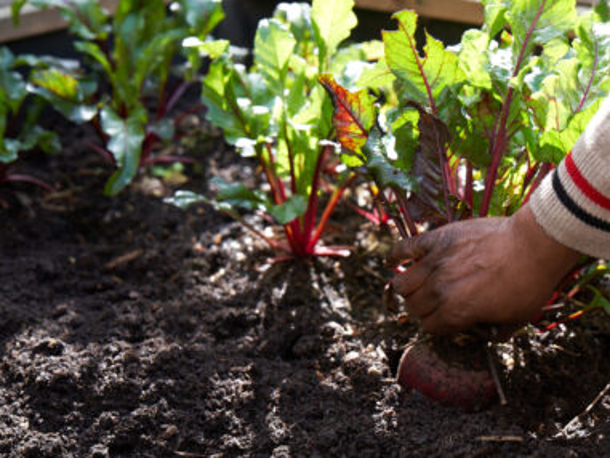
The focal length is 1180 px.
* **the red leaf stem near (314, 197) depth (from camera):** 91.6 centimetres.
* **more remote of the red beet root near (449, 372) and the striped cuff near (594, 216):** The red beet root.
